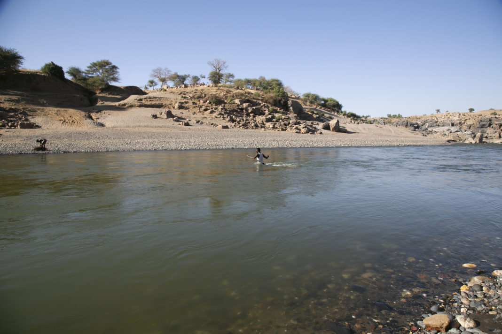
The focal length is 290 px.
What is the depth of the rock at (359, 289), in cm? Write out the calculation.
Opposite edges: (350, 286), (365, 290)
Actual size ≈ 20.8 cm
Size in the image = √((365 - 350)² + (290 - 286)²) = 16 px
Distance from the camera = focal length × actual size / size in the image = 290 × 20.8 / 16 = 377.0 cm
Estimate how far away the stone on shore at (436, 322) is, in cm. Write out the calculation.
Opposite edges: (422, 321), (449, 321)
Actual size ≈ 29.3 cm
Size in the image = 449 - 422 = 27 px
Distance from the camera = focal length × actual size / size in the image = 290 × 29.3 / 27 = 314.7 cm
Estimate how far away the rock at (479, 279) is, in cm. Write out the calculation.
Opposite edges: (470, 278), (489, 280)
Actual size ≈ 27.3 cm
Size in the image = √((489 - 470)² + (280 - 278)²) = 19 px
Distance from the camera = focal length × actual size / size in the image = 290 × 27.3 / 19 = 416.7 cm
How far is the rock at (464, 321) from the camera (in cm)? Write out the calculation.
Opposite edges: (455, 316), (476, 326)
Actual size ≈ 25.6 cm
Size in the image = √((476 - 455)² + (326 - 316)²) = 23 px
Distance from the camera = focal length × actual size / size in the image = 290 × 25.6 / 23 = 322.8 cm
